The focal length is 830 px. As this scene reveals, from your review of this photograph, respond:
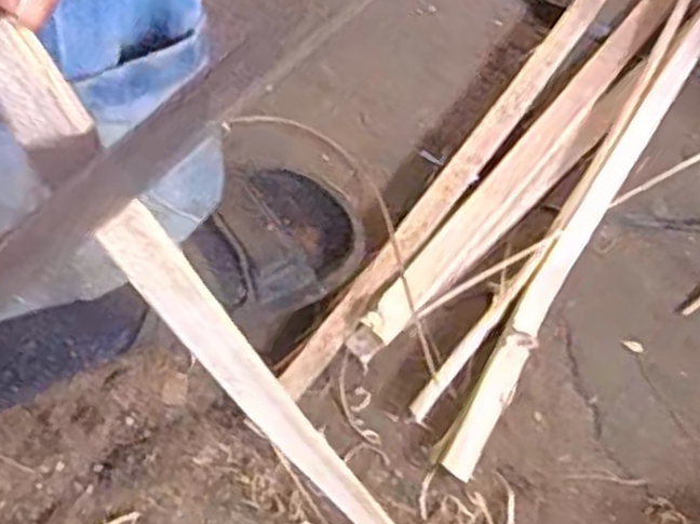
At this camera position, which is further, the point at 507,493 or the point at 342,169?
the point at 342,169

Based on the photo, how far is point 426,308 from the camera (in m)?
0.541

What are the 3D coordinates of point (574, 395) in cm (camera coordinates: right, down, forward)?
(14.5, 8.7, 54.4)

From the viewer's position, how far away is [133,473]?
0.512m

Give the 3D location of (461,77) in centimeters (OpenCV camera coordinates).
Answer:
(8.5, -14.0, 62.4)

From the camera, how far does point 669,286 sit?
0.567 meters

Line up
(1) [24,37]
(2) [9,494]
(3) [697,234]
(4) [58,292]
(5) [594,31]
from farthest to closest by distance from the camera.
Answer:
(5) [594,31]
(3) [697,234]
(2) [9,494]
(4) [58,292]
(1) [24,37]

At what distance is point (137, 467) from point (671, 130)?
1.444ft

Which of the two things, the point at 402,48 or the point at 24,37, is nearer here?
the point at 24,37

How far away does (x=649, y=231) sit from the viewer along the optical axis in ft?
1.900

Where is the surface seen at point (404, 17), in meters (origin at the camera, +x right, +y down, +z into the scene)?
(0.043, -0.192, 0.646)

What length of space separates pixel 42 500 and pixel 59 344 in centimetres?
11.9

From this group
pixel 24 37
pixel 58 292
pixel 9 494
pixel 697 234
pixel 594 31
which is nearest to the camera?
pixel 24 37

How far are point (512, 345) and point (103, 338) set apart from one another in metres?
0.253

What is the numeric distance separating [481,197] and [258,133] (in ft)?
0.543

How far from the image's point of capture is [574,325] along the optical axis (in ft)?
1.832

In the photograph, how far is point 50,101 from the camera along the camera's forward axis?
6.94 inches

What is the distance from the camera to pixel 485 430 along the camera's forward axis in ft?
1.728

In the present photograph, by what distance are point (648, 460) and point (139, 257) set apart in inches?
16.10

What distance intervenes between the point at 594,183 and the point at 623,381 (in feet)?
0.454

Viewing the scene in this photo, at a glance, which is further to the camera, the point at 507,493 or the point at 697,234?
the point at 697,234

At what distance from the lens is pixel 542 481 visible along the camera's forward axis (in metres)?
0.523

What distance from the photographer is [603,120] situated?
616 mm
